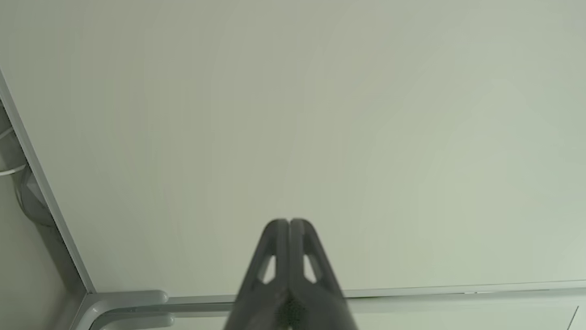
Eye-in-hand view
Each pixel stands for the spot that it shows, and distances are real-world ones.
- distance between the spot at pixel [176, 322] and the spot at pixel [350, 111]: 66.7 centimeters
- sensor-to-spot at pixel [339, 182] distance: 76.3 centimeters
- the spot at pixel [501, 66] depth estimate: 66.1 centimeters
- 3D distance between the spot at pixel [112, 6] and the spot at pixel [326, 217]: 51.7 centimeters
